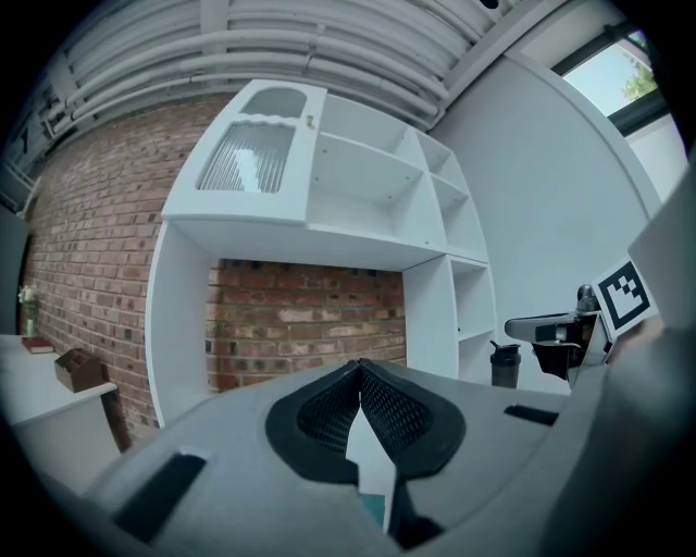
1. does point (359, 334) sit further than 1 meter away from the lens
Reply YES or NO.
NO
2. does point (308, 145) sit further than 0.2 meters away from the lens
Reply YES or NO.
YES
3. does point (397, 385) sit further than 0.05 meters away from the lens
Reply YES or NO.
YES
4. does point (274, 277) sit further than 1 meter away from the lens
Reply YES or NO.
NO
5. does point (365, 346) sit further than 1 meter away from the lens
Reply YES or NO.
NO
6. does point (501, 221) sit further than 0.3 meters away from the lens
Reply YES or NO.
YES
